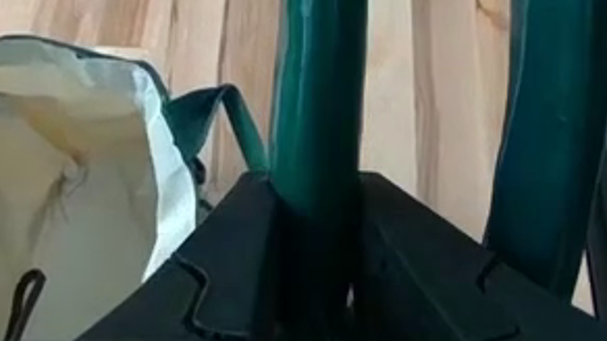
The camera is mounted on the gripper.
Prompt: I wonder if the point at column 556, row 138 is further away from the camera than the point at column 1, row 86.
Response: no

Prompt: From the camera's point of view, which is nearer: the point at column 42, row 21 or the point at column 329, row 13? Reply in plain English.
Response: The point at column 329, row 13, it seems.

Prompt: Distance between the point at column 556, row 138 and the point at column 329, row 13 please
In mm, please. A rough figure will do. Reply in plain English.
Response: roughly 33 millimetres

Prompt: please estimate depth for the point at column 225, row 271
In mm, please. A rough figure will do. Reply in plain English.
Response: That's 73 millimetres.

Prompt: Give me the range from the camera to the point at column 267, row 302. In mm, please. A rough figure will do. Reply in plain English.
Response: That's 80 millimetres.

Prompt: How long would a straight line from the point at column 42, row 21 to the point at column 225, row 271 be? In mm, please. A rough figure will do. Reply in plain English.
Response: I'd say 456 millimetres.

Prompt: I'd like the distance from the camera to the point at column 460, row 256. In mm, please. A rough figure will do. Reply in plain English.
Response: I'd say 78 millimetres.

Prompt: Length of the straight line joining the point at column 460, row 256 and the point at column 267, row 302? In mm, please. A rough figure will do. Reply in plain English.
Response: Roughly 23 millimetres in a straight line.

